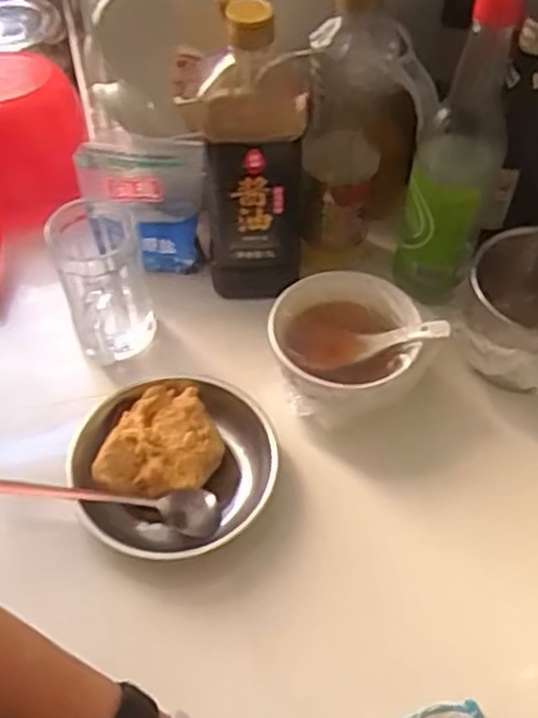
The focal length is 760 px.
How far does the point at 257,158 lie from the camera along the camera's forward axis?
0.611 m

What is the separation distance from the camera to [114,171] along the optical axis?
0.683 metres

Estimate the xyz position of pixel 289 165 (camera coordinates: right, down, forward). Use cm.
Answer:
(1.6, -16.0, 63.3)

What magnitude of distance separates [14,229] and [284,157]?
0.307 meters

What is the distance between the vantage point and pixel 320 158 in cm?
68.4

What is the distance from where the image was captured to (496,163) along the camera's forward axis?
62.4 cm

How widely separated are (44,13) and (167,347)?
479 millimetres

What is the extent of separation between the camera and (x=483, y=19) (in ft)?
1.813

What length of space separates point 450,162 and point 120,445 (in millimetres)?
348

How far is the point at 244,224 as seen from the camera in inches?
26.13

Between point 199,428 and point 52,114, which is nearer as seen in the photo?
point 199,428

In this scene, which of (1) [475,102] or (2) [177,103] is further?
(2) [177,103]

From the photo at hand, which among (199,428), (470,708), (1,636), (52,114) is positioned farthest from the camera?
(52,114)

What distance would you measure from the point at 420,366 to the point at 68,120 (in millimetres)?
409

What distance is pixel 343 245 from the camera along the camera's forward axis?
72.8 centimetres

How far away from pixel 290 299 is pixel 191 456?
16.3 cm

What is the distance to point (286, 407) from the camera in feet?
2.080

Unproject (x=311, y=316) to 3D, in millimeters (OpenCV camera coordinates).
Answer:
(37, -37, 674)

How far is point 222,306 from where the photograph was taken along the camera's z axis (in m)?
0.735

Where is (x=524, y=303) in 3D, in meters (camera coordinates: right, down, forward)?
(0.208, -0.045, 0.629)

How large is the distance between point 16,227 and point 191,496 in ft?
1.167

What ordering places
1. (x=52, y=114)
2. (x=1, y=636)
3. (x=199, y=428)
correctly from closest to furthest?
1. (x=1, y=636)
2. (x=199, y=428)
3. (x=52, y=114)
